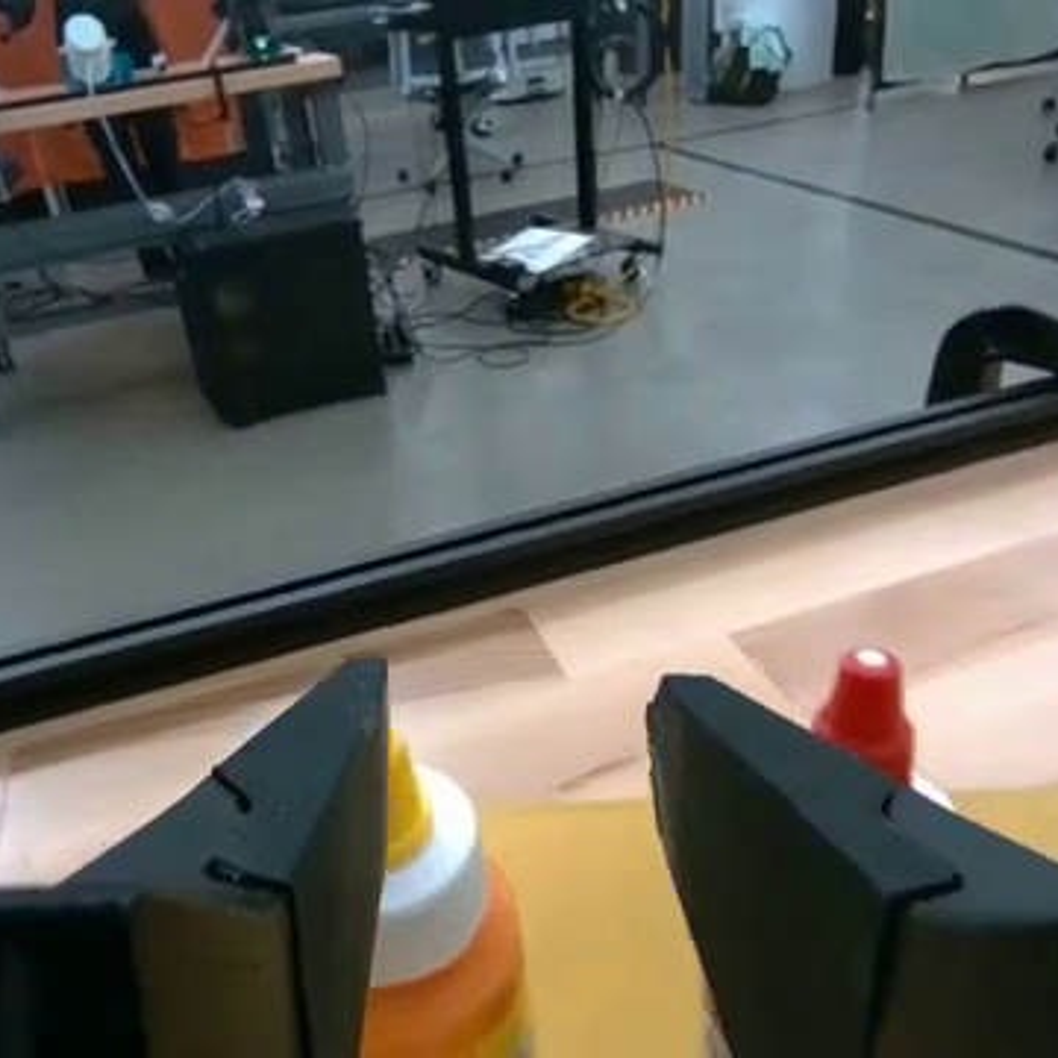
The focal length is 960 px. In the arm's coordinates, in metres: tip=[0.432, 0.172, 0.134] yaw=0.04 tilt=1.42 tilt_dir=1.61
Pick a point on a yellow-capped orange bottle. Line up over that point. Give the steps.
Yellow-capped orange bottle: at (436, 900)
Going straight down, the gripper lands at: (524, 948)
Error right in the image ≈ -0.011 m
Error up in the image ≈ -0.004 m
Image right, in the arm's axes = (cos(yaw), sin(yaw)) = (cos(0.04), sin(0.04)) = (0.999, 0.040)
Image up, in the arm's axes = (-sin(yaw), cos(yaw)) = (-0.040, 0.999)
Move = error right × image right + error up × image up = -0.011 × (0.999, 0.040) + (-0.004) × (-0.040, 0.999) = (-0.011, -0.004) m
New position = tip + move = (0.432, 0.172) + (-0.011, -0.004) = (0.421, 0.168) m
Distance to move = √((-0.011)² + (-0.004)²) = 0.012 m
Lined up already (within 0.02 m)? 0.012 < 0.02, so yes
